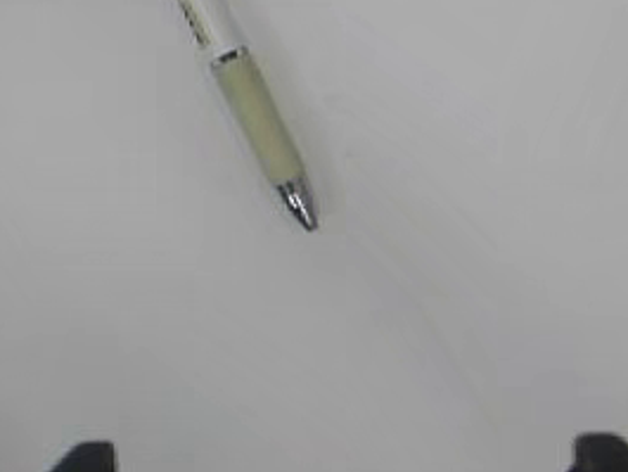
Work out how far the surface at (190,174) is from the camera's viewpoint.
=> 339 millimeters
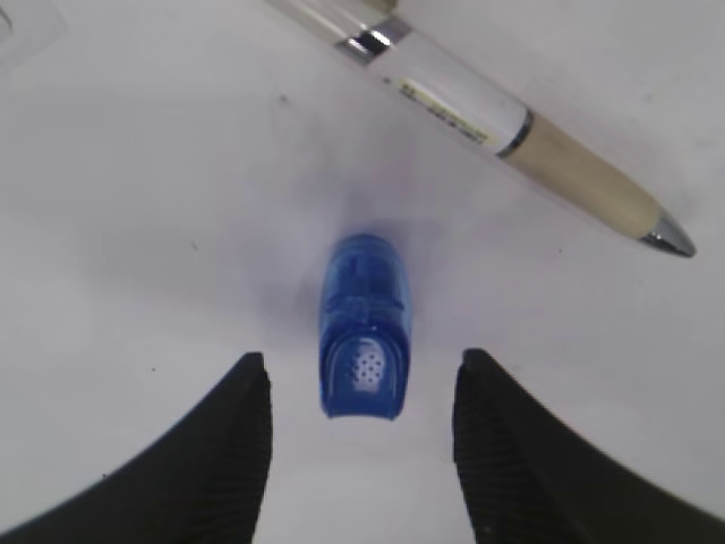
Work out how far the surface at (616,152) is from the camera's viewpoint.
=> 130 millimeters
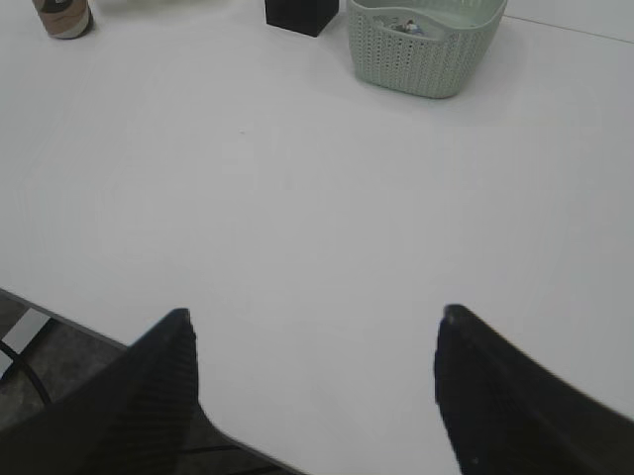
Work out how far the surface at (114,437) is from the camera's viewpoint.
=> 74 millimeters
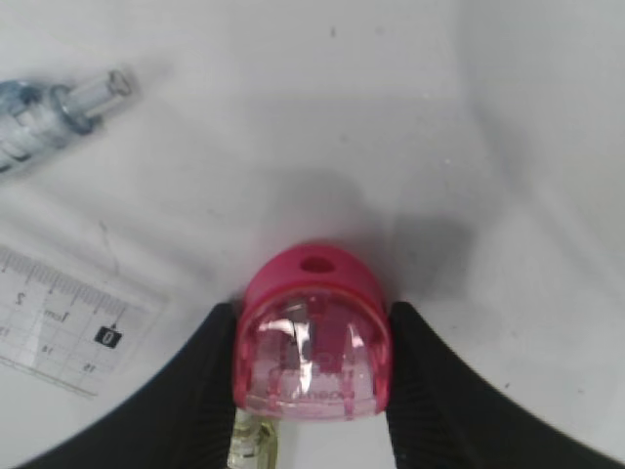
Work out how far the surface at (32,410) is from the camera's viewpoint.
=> 133 millimeters
